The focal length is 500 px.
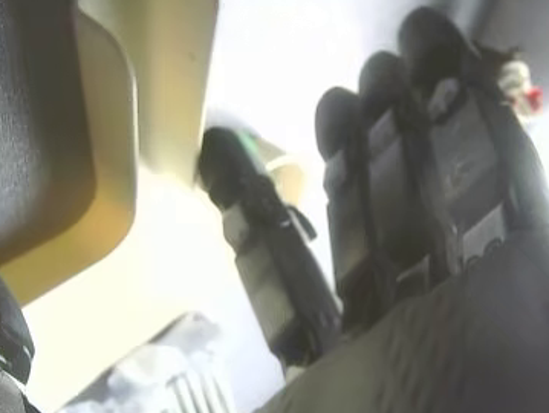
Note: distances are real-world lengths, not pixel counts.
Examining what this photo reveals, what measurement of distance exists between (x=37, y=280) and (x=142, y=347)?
10.5 centimetres

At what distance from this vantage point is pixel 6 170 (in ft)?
0.485

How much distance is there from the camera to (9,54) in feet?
0.429

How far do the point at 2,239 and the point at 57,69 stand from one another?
0.052 m

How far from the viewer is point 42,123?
14.8 centimetres

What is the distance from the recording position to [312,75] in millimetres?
246

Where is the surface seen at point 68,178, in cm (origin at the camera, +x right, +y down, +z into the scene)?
(-6.1, -0.8, 16.5)

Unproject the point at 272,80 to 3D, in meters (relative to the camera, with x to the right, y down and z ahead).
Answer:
(0.000, -0.054, 0.223)

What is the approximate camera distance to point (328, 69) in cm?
25.3

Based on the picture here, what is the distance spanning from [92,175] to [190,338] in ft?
0.397

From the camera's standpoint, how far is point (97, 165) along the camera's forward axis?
0.169 m

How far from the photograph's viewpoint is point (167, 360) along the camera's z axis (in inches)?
9.91

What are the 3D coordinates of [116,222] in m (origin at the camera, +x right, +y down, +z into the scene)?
(-0.049, 0.006, 0.170)

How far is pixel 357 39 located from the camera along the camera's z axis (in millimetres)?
257

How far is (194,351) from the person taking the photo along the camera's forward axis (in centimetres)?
26.2
